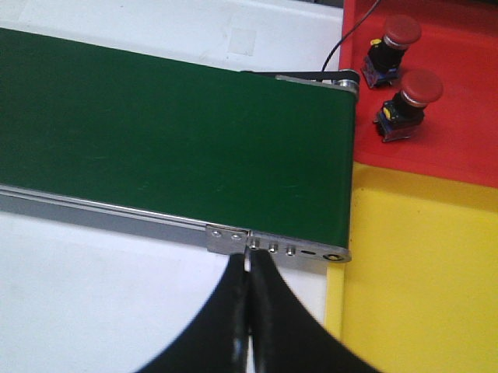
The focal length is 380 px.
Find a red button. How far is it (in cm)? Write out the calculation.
Pixel: (401, 29)
Edge pixels: (384, 29), (420, 29)
Apparent span = 420 - 384 = 36 px
Actual span ≈ 3.6 cm
Depth = focal length · actual span / apparent span = 380 · 3.6 / 36 = 38.0 cm
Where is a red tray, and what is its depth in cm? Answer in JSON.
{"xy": [454, 147], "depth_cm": 42.0}
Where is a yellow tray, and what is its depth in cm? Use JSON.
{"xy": [417, 310], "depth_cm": 34.1}
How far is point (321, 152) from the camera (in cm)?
32.6
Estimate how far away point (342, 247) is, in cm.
29.1
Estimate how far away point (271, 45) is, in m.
0.47
